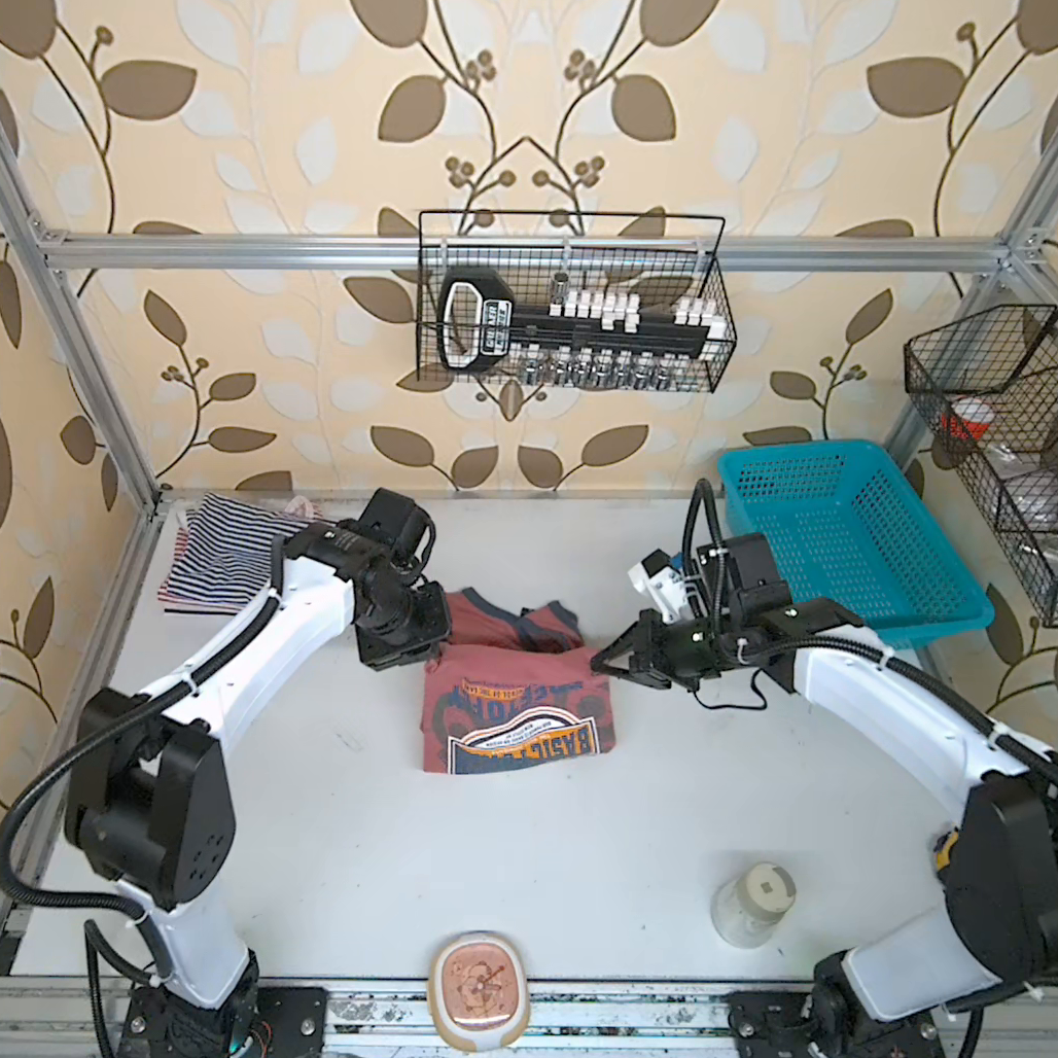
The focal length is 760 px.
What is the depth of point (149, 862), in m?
0.471
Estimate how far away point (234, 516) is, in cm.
111.3
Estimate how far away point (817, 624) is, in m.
0.634
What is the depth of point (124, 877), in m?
0.520
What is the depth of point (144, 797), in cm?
49.8
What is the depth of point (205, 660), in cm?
51.8
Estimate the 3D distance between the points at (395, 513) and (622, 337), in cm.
34.5
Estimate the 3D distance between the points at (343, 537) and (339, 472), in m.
0.619
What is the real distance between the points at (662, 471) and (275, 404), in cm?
61.8
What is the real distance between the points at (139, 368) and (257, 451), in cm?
20.4
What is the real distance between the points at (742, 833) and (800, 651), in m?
0.399
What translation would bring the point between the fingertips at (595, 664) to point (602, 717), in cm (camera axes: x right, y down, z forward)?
1.3, 6.5, 2.6
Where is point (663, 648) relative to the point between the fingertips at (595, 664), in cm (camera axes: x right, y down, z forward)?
5.3, -2.6, -8.8
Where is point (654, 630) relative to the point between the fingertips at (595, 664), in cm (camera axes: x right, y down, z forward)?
4.4, -4.5, -8.7
